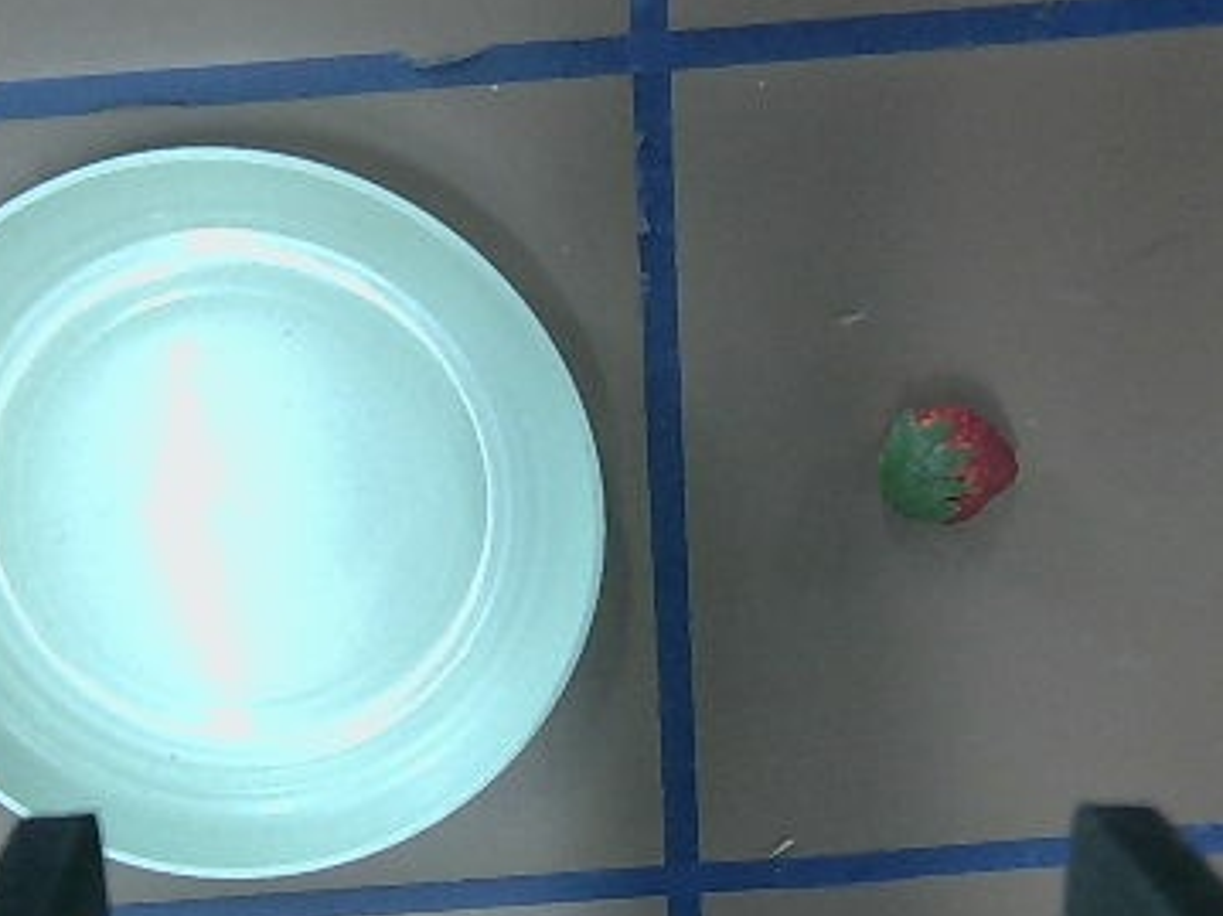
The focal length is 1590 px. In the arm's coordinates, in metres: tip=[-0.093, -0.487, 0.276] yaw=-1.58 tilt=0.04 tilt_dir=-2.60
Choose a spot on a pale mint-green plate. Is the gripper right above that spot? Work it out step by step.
Pale mint-green plate: at (219, 515)
Where the gripper would land: (518, 373)
Gap right in the picture ≈ -0.082 m
Gap up in the picture ≈ -0.041 m
Picture right, in the arm's axes = (cos(yaw), sin(yaw)) = (cos(-1.58), sin(-1.58)) = (-0.009, -1.000)
Picture up, in the arm's axes = (-sin(yaw), cos(yaw)) = (1.000, -0.009)
Move = gap right · picture right + gap up · picture up = -0.082 · (-0.009, -1.000) + (-0.041) · (1.000, -0.009) = (-0.040, 0.082) m
Target = tip + move = (-0.093, -0.487) + (-0.040, 0.082) = (-0.133, -0.405) m
Length of the move = √((-0.040)² + 0.082²) = 0.091 m
Lined up (within 0.02 m)? 0.091 ≥ 0.02, so no
